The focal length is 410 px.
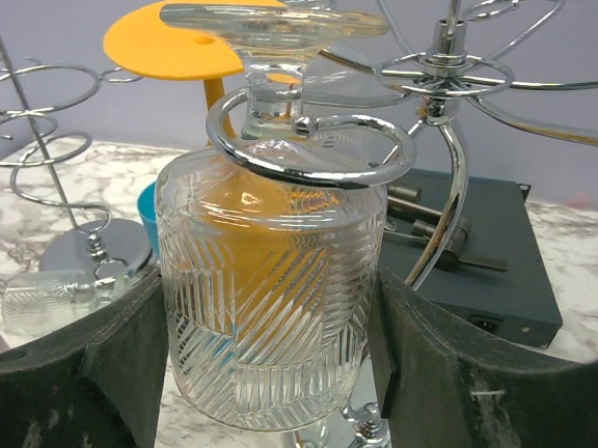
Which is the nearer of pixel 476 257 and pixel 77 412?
pixel 77 412

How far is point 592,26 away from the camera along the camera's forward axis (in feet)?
1.713

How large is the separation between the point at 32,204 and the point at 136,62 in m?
0.637

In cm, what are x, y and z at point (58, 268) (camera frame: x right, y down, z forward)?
(-30.2, 5.5, 50.4)

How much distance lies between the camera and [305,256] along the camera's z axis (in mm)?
98

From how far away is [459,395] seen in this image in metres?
0.073

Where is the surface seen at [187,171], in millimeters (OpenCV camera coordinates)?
(-30, -14, 108)

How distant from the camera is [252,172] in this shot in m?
0.102

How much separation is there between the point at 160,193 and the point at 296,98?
0.142ft

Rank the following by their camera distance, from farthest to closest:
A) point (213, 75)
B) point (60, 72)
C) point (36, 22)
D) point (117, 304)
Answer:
point (60, 72), point (36, 22), point (213, 75), point (117, 304)

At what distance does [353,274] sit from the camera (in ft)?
0.353

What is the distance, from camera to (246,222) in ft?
0.310

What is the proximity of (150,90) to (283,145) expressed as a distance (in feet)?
2.418

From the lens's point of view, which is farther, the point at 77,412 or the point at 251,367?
the point at 251,367

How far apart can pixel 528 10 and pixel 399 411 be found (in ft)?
1.966

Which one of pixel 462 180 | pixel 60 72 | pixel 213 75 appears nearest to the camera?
pixel 213 75

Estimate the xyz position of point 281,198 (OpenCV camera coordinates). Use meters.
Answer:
(-0.004, -0.006, 0.099)

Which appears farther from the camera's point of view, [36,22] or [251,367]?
[36,22]

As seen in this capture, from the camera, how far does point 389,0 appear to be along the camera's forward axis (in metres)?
0.565

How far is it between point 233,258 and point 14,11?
893 mm

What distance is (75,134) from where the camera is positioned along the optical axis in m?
0.837

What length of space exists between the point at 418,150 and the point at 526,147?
161 mm

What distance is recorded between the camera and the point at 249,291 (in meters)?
0.101
